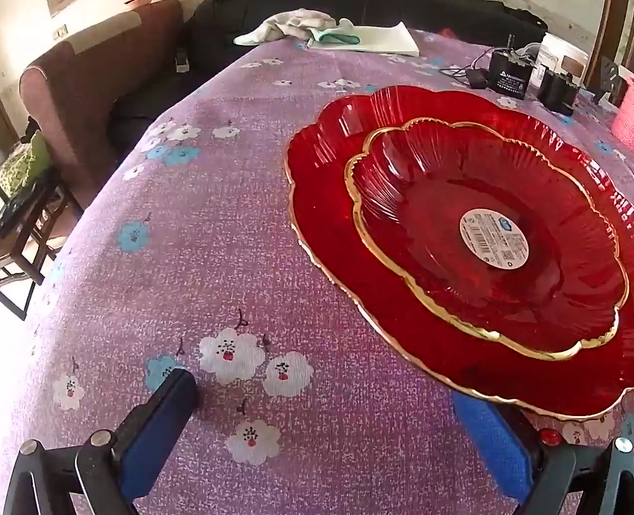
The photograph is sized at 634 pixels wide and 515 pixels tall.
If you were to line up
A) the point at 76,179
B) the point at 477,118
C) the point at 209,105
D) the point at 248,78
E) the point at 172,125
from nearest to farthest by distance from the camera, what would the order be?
1. the point at 477,118
2. the point at 172,125
3. the point at 209,105
4. the point at 248,78
5. the point at 76,179

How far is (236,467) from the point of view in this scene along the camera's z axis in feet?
0.29

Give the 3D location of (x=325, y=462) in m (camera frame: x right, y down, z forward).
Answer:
(0.003, 0.072, 0.090)

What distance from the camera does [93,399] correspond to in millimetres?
96

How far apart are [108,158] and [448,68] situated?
4.098 feet

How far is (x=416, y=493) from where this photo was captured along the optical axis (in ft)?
0.26

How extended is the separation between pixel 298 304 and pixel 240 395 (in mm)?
46

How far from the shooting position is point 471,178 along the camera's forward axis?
155mm

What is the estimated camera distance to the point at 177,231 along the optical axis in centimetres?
15.3

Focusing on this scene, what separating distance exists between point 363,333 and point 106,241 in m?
0.15

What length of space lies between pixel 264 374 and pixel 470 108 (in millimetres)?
181

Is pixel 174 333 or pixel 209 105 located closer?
pixel 174 333

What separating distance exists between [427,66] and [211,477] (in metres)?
0.48

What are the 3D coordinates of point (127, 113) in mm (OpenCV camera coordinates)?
(-737, -578, 922)

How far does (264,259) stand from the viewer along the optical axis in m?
0.14

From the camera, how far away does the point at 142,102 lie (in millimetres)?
941

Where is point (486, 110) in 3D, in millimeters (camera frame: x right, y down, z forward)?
(101, -92, 149)

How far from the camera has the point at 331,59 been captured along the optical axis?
347 mm

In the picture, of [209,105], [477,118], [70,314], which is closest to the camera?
[70,314]

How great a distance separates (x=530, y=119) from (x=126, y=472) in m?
0.24

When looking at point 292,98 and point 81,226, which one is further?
point 292,98

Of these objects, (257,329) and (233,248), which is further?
(233,248)

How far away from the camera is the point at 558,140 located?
13.3cm
